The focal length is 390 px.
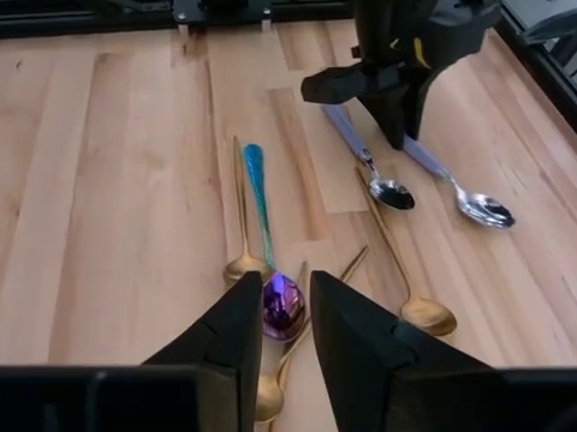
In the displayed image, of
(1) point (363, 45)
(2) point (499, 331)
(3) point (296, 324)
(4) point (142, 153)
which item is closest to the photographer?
(3) point (296, 324)

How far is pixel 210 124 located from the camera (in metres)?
0.41

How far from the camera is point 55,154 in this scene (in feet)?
1.21

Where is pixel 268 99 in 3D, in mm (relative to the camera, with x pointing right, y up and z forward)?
(-23, 131, 439)

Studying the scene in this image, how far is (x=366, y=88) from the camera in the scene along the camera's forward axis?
35.5cm

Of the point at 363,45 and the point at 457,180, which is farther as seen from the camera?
the point at 457,180

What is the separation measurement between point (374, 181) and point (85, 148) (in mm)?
287

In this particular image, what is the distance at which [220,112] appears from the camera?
421mm

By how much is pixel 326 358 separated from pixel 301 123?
352 mm

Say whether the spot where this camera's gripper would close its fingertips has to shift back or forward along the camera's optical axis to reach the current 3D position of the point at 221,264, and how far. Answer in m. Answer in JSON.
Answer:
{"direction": "forward", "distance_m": 0.213}

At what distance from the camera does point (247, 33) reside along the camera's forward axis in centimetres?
50.3

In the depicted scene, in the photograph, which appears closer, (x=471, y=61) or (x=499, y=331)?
(x=499, y=331)

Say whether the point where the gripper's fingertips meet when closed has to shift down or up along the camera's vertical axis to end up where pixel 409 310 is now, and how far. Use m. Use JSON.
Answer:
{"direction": "down", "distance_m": 0.053}

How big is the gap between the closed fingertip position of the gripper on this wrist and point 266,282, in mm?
197

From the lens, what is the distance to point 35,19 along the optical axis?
0.46m

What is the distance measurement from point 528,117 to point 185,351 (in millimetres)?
502

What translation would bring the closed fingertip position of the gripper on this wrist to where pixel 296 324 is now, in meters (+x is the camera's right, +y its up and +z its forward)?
(0.004, -0.060, 0.177)

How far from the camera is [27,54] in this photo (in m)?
0.45

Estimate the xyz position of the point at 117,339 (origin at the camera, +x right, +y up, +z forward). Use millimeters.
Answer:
(-128, -92, 280)

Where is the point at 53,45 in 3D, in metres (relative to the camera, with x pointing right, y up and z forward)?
(-0.294, 0.215, 0.463)

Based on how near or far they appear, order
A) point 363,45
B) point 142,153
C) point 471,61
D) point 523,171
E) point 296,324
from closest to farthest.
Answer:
point 296,324, point 363,45, point 142,153, point 523,171, point 471,61

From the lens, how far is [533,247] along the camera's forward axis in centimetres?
36.1

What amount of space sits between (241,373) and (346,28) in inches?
21.48

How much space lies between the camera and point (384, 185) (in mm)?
376

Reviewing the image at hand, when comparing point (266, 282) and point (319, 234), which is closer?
point (266, 282)

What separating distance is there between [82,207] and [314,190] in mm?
215

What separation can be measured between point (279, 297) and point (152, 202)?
0.496 feet
